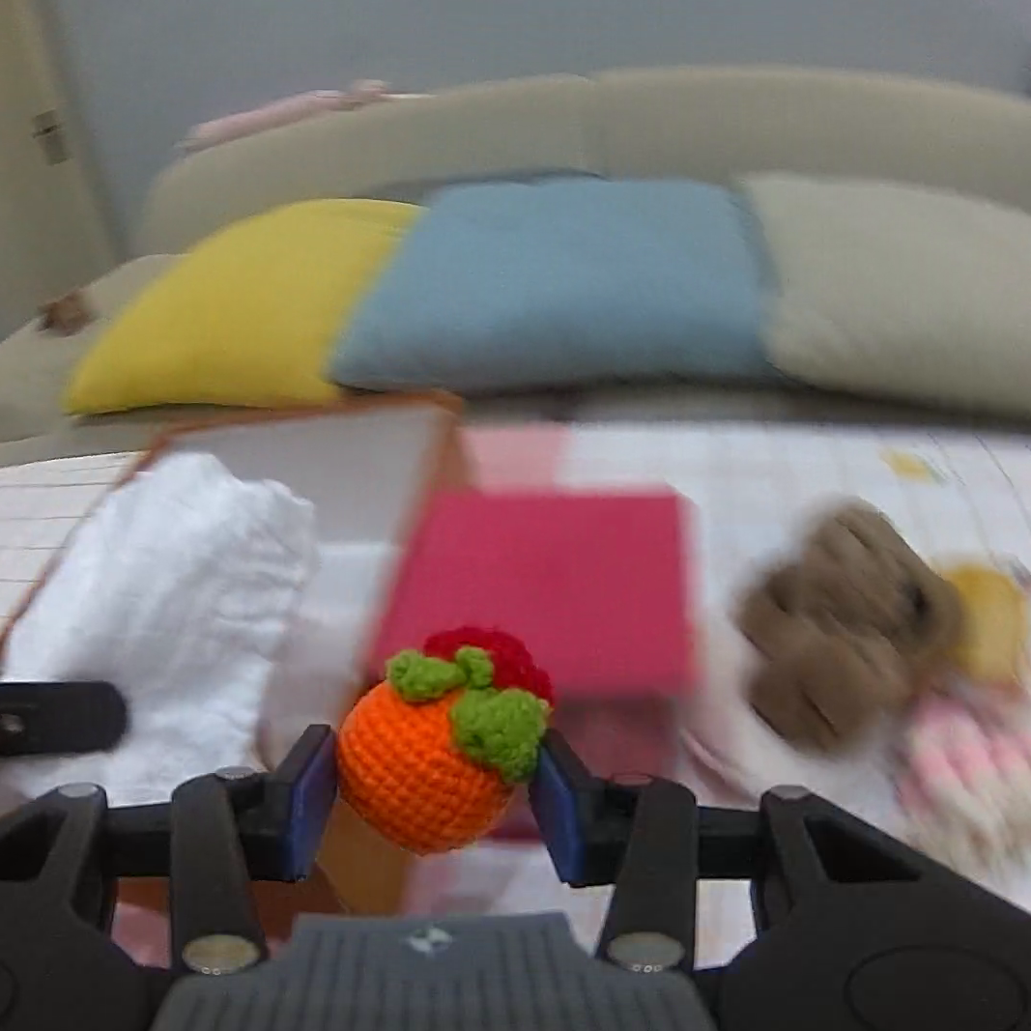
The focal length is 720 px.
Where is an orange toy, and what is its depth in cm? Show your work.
Pixel: (438, 744)
Endpoints: (376, 829), (494, 674)
Size in pixels = √((494 - 376)² + (829 - 674)²) = 195 px
Real size ≈ 3.6 cm
Depth = focal length × real size / size in pixels = 720 × 3.6 / 195 = 13.3 cm
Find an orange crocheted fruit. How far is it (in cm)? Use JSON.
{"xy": [406, 779], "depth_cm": 12.3}
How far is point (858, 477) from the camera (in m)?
0.47
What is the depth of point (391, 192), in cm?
113.1
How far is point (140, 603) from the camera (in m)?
0.19
